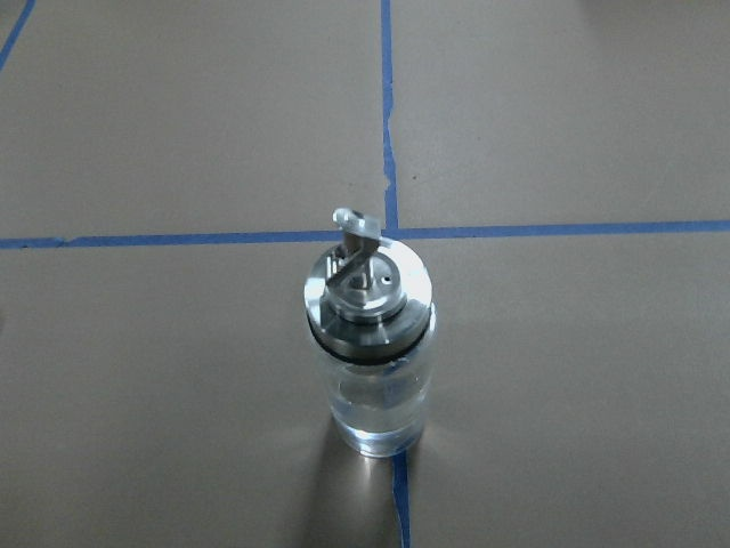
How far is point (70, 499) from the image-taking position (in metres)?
0.327

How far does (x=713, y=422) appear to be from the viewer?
1.118 ft

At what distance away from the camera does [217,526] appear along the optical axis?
0.317 m

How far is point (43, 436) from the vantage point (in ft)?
1.139

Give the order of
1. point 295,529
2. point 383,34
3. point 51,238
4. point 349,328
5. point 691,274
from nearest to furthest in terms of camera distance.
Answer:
1. point 349,328
2. point 295,529
3. point 691,274
4. point 51,238
5. point 383,34

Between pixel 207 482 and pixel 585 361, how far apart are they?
0.863 feet

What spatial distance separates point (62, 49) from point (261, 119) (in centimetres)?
24.7

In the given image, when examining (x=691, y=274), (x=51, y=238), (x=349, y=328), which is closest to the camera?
(x=349, y=328)

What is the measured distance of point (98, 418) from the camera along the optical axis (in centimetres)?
35.2

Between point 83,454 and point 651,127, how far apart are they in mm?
522

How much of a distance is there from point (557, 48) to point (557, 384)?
1.157ft

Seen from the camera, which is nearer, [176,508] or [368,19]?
[176,508]

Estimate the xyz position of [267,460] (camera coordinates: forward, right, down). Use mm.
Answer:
(336, -63, 120)

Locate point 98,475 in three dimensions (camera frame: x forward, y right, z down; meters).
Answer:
(0.334, -0.170, 0.129)

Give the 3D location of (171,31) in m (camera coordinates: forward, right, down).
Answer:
(0.560, -0.207, -0.256)

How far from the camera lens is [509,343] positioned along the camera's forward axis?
37.3 centimetres

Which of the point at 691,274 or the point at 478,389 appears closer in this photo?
the point at 478,389

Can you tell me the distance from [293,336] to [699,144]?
38.8 centimetres

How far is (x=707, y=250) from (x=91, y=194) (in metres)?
0.503

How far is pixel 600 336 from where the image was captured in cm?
37.4

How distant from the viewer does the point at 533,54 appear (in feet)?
1.729

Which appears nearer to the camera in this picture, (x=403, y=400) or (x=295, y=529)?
(x=403, y=400)

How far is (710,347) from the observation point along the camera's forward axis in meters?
0.367
